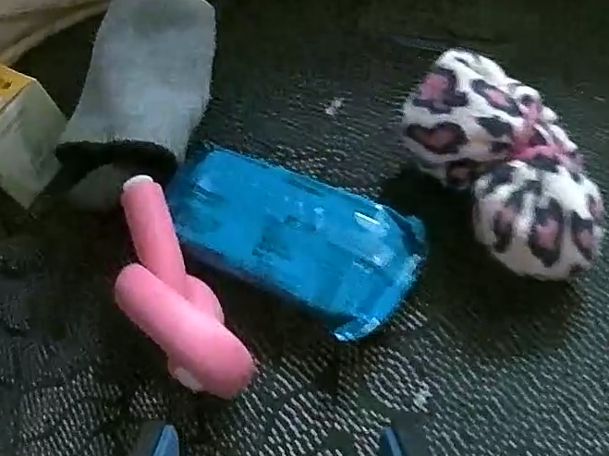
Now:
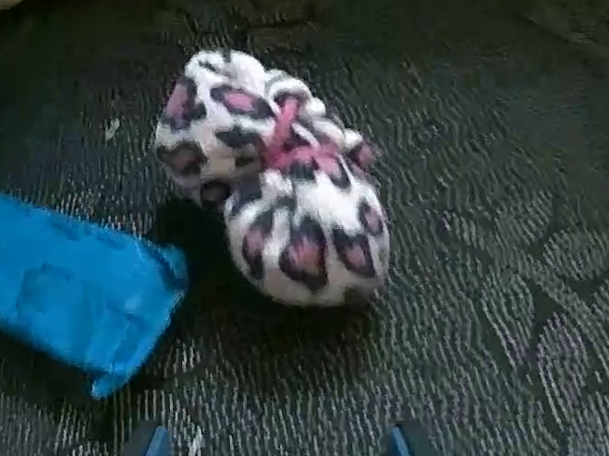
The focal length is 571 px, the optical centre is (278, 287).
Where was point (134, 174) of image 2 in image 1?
[356, 149]
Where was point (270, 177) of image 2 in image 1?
[517, 165]
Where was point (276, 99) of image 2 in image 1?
[522, 100]
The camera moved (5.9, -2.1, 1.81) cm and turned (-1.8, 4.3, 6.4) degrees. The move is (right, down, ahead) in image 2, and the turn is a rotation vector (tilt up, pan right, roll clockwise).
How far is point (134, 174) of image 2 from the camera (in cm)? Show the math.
In image 1: (356, 149)
Lens distortion: small
Corrected for the turn = (356, 149) rotated by (1.8, -4.3, -6.4) degrees = (296, 125)
Disparity in x = 296 - 134 = 162 px
Pixels from centre = 296 - 278 = 18 px
Depth = (focal length * move right - pixels from centre * move ahead) / disparity = (571 * 5.9 - 18 * 1.81) / 162 = (3368.9 - 32.58) / 162 = 3336.32 / 162 = 20.6 cm
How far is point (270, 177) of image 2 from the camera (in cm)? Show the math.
In image 1: (517, 165)
Lens distortion: too large to triangulate
Estimated depth ≈ 15.1 cm
